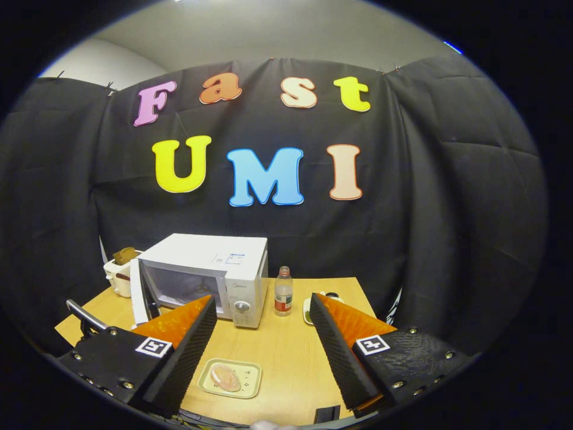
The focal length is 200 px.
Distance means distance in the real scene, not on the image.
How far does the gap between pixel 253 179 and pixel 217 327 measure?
2.347ft

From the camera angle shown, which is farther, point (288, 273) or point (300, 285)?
point (300, 285)

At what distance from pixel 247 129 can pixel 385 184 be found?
73.7 cm

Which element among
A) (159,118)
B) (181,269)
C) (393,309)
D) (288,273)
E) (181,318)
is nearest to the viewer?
(181,318)

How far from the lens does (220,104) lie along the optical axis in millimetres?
778

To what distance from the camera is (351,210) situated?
899 millimetres

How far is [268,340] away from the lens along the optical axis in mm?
460

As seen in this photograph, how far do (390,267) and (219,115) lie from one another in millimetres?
1271

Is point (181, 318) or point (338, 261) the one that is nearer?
point (181, 318)

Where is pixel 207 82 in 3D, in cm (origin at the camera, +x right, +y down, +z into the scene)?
(-39.4, -83.3, 73.8)

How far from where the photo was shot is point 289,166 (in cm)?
86.7

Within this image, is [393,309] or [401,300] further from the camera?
[393,309]

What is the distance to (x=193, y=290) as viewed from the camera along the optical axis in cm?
59.5

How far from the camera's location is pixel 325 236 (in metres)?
0.921

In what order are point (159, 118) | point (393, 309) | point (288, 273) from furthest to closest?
1. point (393, 309)
2. point (159, 118)
3. point (288, 273)

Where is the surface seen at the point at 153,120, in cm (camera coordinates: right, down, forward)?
(-70.1, -60.2, 73.5)

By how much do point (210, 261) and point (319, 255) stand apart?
0.579 m

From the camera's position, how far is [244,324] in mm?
494

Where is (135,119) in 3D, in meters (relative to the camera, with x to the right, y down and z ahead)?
(-0.815, -0.627, 0.694)

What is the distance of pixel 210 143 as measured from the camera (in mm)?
820

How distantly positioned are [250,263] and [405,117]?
1039mm

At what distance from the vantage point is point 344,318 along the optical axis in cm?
10.8

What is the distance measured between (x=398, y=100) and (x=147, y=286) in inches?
58.35
